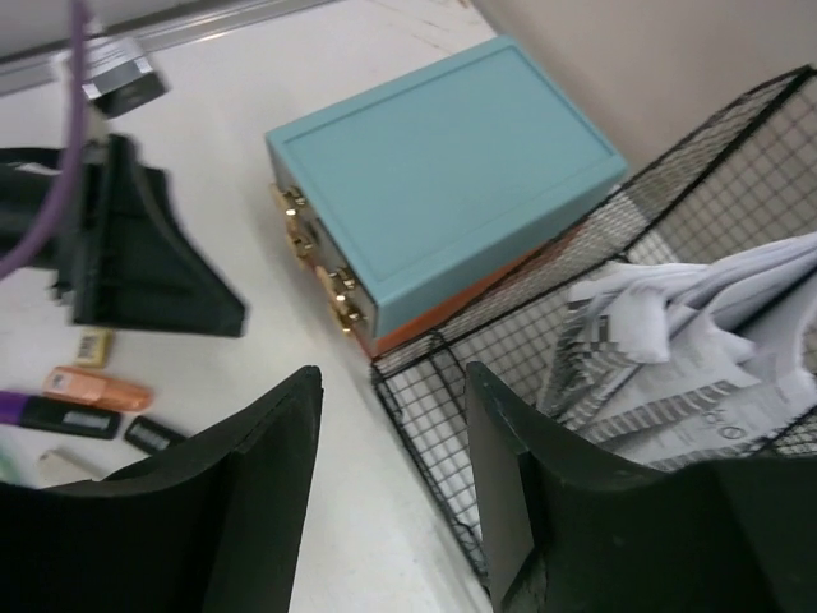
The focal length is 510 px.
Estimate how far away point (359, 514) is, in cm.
41.2
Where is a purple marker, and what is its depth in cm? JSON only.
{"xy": [27, 411], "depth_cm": 40.2}
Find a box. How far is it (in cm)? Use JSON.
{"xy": [421, 184], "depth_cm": 36.5}
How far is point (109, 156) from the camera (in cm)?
24.5
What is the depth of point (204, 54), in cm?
58.3
